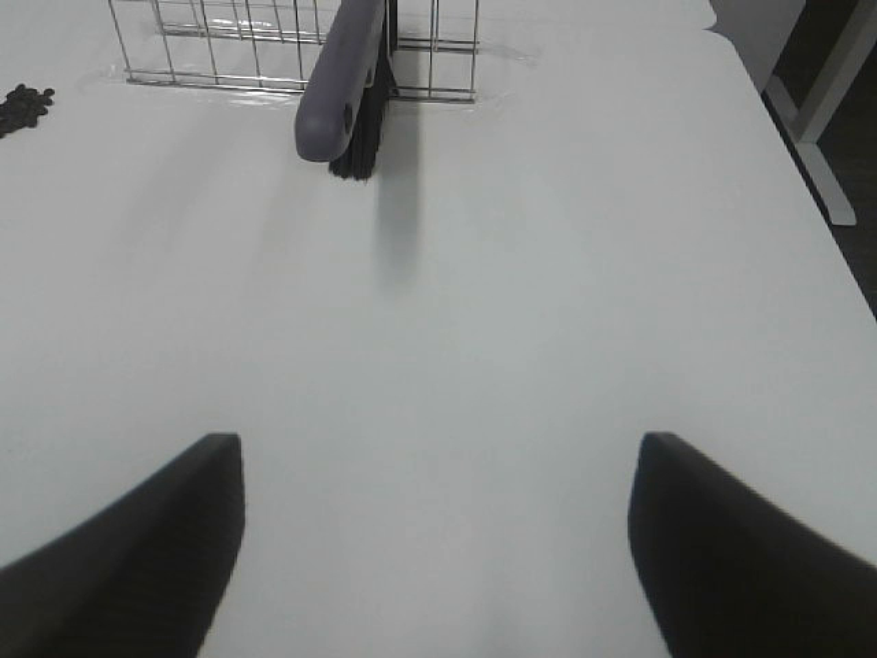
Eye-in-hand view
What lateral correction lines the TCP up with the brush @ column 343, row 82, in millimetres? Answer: left by 46 mm
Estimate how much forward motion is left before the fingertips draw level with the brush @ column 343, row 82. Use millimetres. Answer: approximately 298 mm
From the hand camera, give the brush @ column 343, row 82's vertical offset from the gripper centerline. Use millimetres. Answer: up by 51 mm
